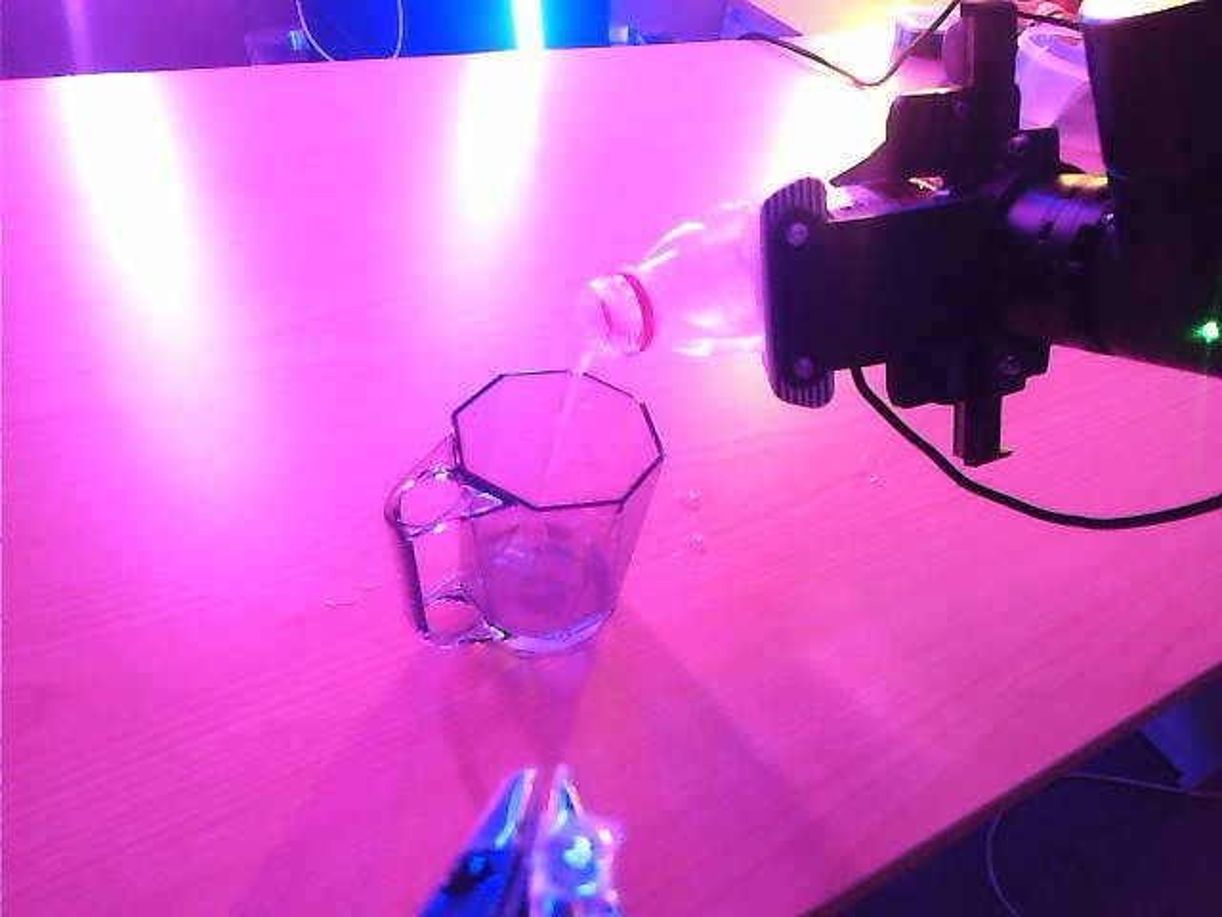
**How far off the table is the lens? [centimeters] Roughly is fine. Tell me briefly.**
The lens's height over the table is 32 cm.

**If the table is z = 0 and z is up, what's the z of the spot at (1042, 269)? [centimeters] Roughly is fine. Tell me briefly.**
Measured up from the table, the spot at (1042, 269) is at 21 cm.

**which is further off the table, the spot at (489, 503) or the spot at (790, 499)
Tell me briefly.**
Of the spot at (489, 503) and the spot at (790, 499), the spot at (489, 503) is higher.

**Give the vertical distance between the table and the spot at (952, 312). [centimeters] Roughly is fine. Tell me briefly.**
Relative to the table, the height of the spot at (952, 312) is 19 cm.

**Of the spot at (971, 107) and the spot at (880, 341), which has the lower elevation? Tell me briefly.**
The one that's lower is the spot at (880, 341).

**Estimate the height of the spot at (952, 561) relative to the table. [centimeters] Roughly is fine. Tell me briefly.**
Relative to the table, the height of the spot at (952, 561) is 0 cm.

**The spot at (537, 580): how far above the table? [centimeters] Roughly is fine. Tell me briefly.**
Relative to the table, the height of the spot at (537, 580) is 6 cm.

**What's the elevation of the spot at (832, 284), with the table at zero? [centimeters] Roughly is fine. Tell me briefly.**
The spot at (832, 284) is 19 cm above the table.

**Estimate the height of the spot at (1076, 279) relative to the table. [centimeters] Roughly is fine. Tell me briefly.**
Relative to the table, the height of the spot at (1076, 279) is 21 cm.

